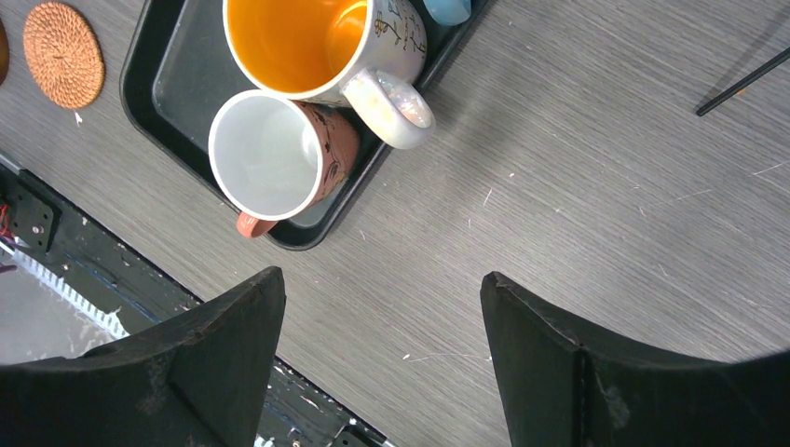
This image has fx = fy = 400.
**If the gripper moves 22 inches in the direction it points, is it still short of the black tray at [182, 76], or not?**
no

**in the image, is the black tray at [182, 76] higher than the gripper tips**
yes

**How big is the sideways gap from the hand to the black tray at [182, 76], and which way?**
left 19.0 centimetres

